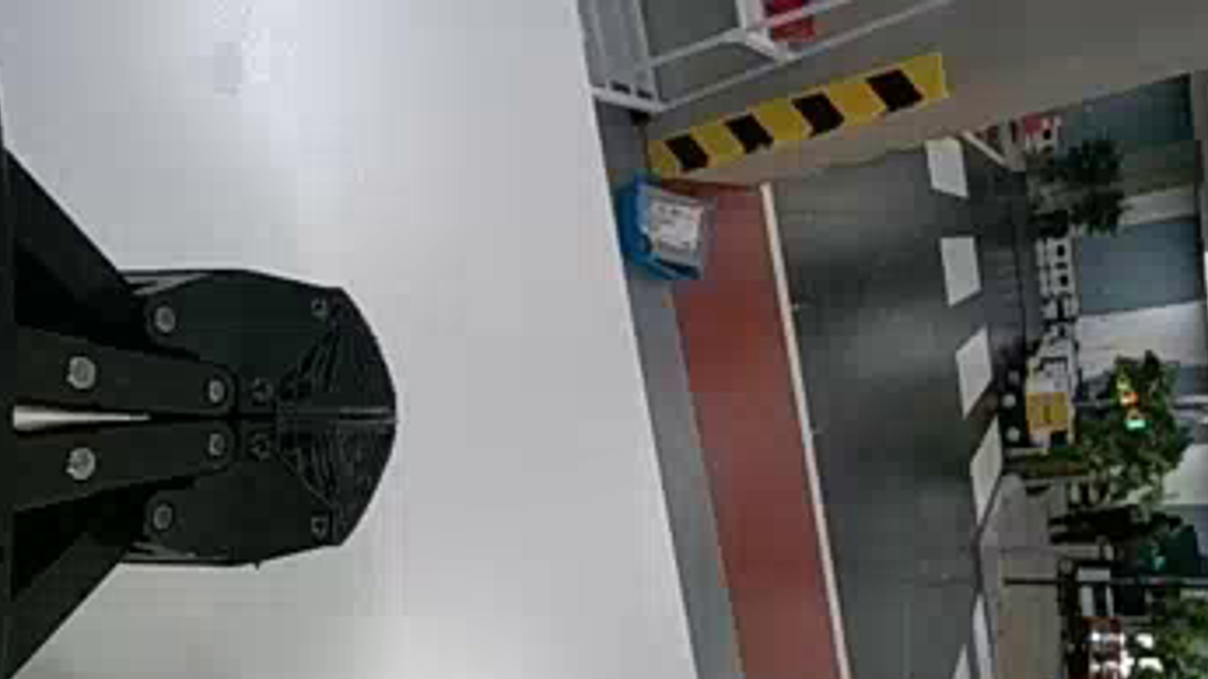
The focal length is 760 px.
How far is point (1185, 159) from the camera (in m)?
10.988
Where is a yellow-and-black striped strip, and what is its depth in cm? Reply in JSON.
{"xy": [901, 85], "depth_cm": 178.4}
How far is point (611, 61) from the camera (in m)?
1.877
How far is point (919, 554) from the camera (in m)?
4.515
